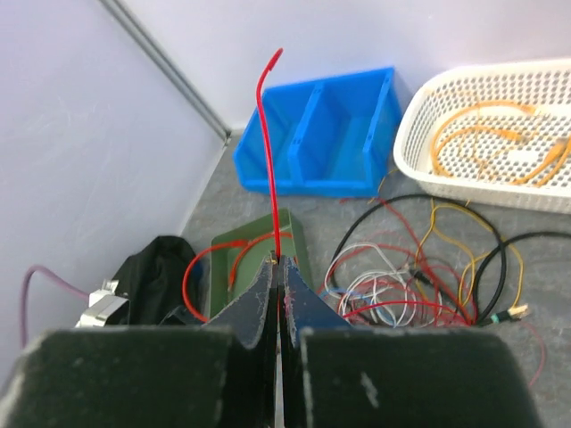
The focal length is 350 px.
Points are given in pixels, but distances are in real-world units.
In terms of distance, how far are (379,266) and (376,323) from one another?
9.8 centimetres

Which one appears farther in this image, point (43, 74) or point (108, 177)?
point (108, 177)

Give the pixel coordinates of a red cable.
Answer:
(270, 169)

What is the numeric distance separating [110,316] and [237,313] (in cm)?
27.5

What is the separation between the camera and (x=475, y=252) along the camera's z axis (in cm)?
52.0

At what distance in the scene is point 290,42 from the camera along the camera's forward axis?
0.690m

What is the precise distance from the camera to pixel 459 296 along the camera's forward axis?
0.496 metres

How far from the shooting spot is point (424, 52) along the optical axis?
1.984 ft

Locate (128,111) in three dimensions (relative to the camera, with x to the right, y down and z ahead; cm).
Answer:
(-36.0, -24.0, 80.6)

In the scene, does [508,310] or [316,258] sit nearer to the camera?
[508,310]

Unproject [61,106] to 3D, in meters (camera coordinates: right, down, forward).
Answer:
(-0.445, -0.216, 0.690)

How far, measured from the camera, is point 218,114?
39.44 inches

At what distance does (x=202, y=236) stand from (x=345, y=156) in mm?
377

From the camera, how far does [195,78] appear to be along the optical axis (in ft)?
2.934

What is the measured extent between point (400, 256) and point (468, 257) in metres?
0.101

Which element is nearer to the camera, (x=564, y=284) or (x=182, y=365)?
(x=182, y=365)

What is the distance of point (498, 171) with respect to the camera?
0.563 m

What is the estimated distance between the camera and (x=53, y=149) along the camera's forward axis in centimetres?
68.6
